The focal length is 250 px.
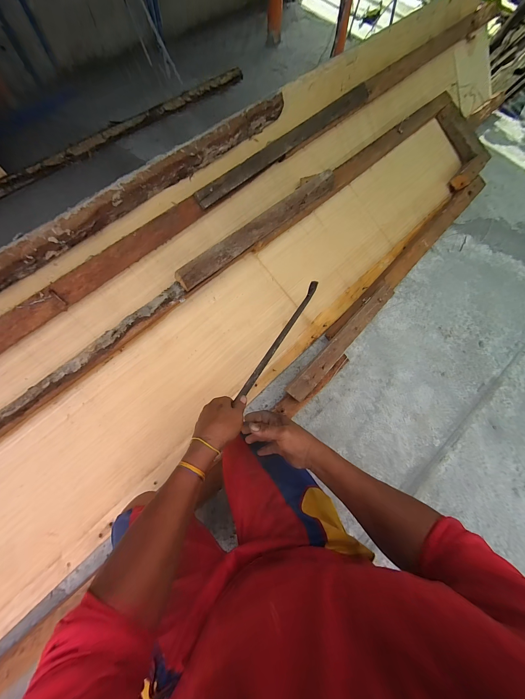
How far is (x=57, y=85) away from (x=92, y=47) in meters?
0.294

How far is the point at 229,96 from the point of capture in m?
1.567

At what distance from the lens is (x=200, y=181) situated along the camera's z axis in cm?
77.0

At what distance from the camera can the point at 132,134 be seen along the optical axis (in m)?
1.314

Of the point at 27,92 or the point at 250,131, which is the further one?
the point at 27,92

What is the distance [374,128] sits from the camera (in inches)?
42.97

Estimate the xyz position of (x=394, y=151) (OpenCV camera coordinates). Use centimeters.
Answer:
(55.5, -83.5, 105.7)

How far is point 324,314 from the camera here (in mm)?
881

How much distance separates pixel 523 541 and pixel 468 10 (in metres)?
2.377

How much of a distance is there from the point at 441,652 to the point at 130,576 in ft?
0.879

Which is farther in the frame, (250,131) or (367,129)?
(367,129)

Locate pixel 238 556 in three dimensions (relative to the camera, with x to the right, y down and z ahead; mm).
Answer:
(-42, 364, 440)

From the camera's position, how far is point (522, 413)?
0.822 metres

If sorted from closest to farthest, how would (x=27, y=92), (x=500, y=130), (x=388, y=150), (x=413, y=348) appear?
(x=413, y=348) → (x=388, y=150) → (x=27, y=92) → (x=500, y=130)

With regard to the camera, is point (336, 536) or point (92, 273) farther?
point (92, 273)

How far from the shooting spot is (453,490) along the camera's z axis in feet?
2.434

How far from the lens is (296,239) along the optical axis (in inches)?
34.78

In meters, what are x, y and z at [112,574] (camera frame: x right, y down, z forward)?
(-0.152, 0.228, 0.255)

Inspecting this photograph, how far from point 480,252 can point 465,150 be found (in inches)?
22.25

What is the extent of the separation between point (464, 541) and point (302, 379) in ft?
1.528

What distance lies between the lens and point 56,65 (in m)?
1.419

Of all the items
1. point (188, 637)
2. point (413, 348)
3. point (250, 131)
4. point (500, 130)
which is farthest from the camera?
point (500, 130)

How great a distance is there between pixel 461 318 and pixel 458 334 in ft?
0.271
